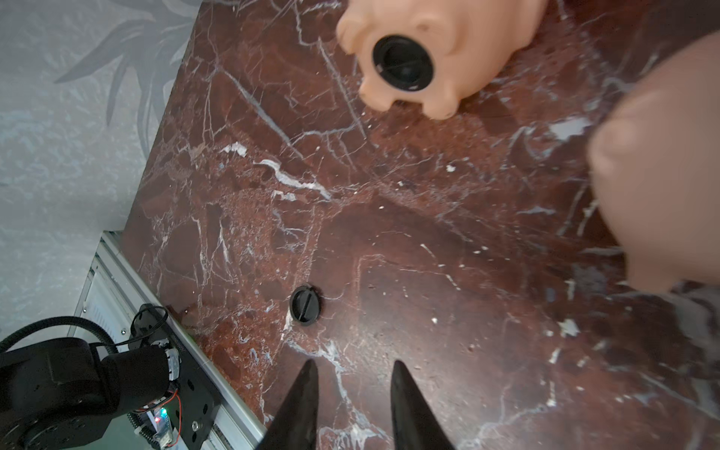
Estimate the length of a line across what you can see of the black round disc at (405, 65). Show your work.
Actual span ≈ 4.2 cm
Opposite edges: (380, 40), (426, 86)
Span in pixels = √((426 - 380)² + (86 - 40)²) = 65 px
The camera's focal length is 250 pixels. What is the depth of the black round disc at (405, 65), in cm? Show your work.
Depth = focal length · actual span / span in pixels = 250 · 4.2 / 65 = 16.2 cm
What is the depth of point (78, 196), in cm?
44.4
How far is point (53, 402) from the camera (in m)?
0.222
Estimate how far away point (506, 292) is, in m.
0.179
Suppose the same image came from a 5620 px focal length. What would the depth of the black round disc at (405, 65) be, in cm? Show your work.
Depth = focal length · actual span / span in pixels = 5620 · 4.2 / 65 = 363.1 cm
